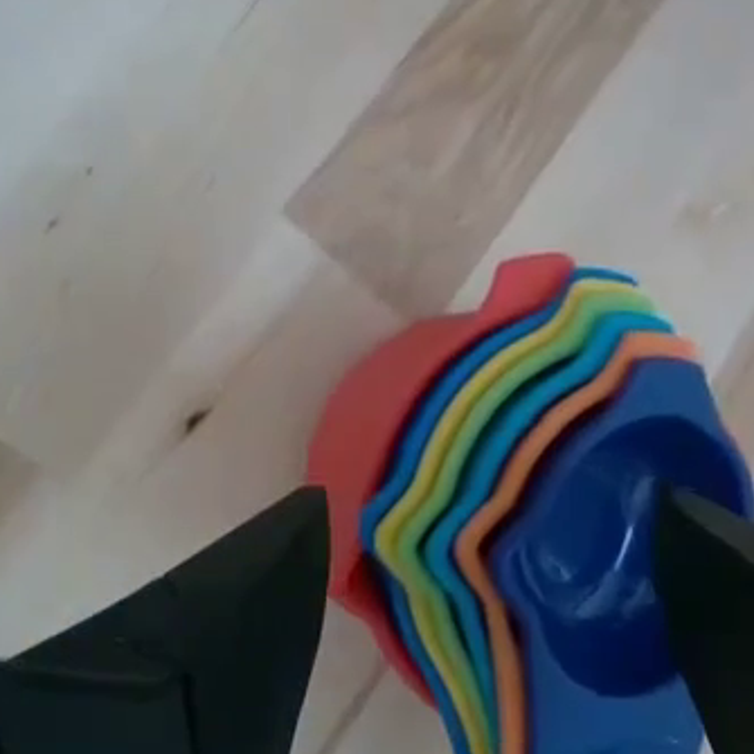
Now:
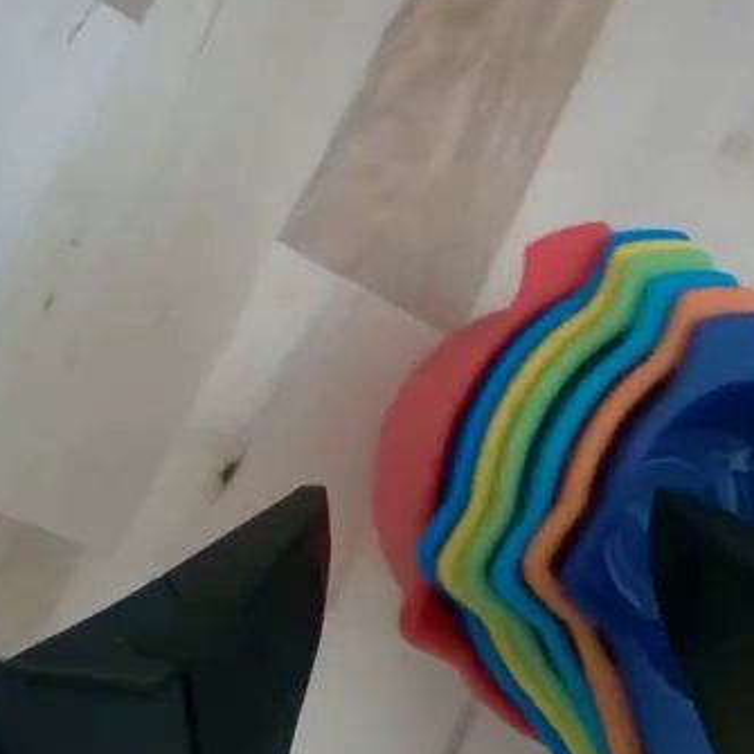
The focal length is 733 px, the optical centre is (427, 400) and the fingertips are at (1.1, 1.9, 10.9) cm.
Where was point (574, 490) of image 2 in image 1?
[509, 487]
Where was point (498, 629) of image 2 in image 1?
[419, 599]
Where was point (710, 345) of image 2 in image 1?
[643, 381]
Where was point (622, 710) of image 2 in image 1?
[517, 685]
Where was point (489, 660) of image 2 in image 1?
[404, 626]
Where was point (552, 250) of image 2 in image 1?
[520, 271]
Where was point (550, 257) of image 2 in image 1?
[517, 277]
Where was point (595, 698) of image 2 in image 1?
[495, 672]
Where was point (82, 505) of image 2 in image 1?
[47, 428]
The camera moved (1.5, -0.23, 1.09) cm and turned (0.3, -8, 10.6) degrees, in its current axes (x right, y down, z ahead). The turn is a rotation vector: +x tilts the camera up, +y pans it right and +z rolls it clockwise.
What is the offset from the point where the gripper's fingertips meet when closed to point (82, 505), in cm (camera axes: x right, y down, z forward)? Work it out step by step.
In image 1: (47, 428)
Lens distortion: small
With the camera's turn undone = (47, 428) rotated by (-0.3, 8, -10.6) degrees = (179, 486)
Disparity in x = 179 - 82 = 97 px
Pixels from centre = 179 - 427 = -248 px
Depth = (focal length * move right - pixels from centre * move ahead) / disparity = (733 * 1.5 - (-248) * 1.09) / 97 = (1099.5 - (-270.32)) / 97 = 1369.82 / 97 = 14.1 cm
Right of the camera = (x - centre x) * depth / focal length = (82 - 427) * 14.1 / 733 = -6.6 cm
Down from the camera = (y - centre y) * depth / focal length = (505 - 400) * 14.1 / 733 = 2.0 cm
Offset = (right, down, depth) - fingertips = (-6.6, 2.0, 14.1) - (1.1, 1.9, 10.9) = (-7.7, 0.1, 3.2) cm
Between the fingers? no
